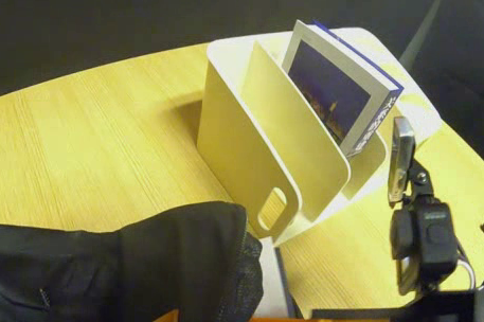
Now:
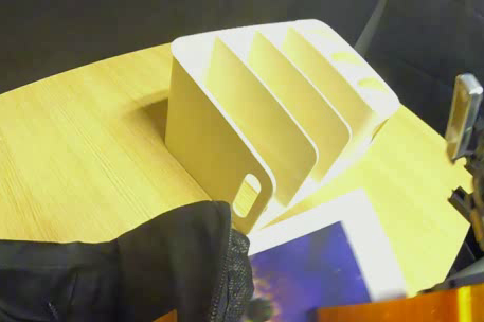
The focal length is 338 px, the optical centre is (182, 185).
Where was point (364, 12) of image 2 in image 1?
[414, 21]
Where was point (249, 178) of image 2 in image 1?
[276, 191]
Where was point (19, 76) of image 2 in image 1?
[57, 68]
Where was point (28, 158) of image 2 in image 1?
[58, 150]
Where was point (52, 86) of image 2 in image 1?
[90, 79]
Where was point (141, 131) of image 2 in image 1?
[173, 132]
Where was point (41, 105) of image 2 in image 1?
[77, 98]
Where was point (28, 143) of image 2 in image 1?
[59, 135]
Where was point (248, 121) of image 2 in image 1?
[281, 129]
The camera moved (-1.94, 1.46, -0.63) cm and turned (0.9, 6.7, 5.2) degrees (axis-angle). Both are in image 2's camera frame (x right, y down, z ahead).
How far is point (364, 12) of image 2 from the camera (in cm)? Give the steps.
In image 1: (414, 21)
Lens distortion: too large to triangulate
Depth by eye ≈ 102.8 cm
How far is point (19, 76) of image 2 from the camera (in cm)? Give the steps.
In image 1: (57, 68)
Lens distortion: too large to triangulate
Depth by eye ≈ 57.3 cm
